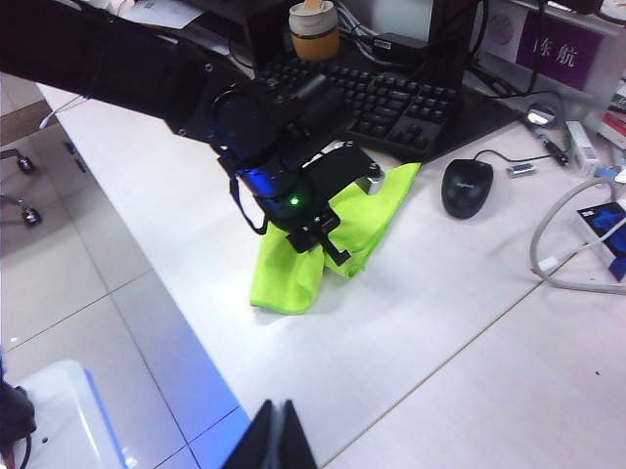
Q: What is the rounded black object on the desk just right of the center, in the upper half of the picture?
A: It is a computer mouse.
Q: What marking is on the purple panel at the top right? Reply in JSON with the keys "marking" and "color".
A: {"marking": "Chinese characters", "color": "white"}
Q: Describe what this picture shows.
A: A black robot arm holds a bright yellow-green cloth on a white desk cluttered with computer gear and cables.
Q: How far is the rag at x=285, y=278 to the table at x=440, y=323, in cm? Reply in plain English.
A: My estimate is 17.9 centimeters.
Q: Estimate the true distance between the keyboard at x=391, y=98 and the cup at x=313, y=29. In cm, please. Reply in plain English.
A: About 19.8 centimeters apart.
